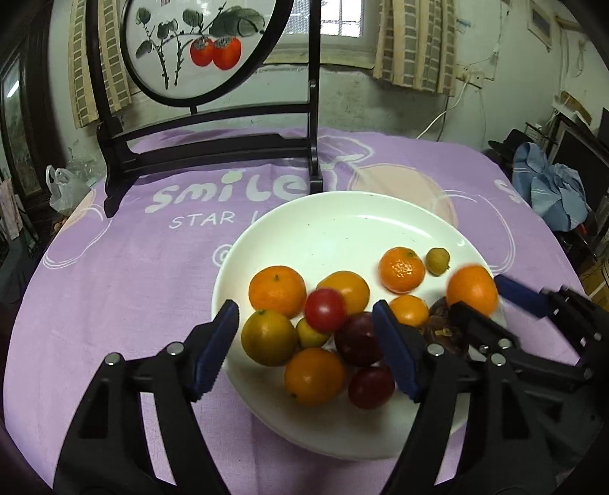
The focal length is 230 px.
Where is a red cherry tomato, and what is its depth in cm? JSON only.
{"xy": [324, 306], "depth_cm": 14.1}
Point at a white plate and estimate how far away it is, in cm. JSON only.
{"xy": [318, 234], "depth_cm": 24.1}
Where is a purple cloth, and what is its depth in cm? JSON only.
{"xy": [128, 282], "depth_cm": 19.8}
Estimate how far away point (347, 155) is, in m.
0.369
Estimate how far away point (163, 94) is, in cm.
25.2
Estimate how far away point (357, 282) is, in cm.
16.9
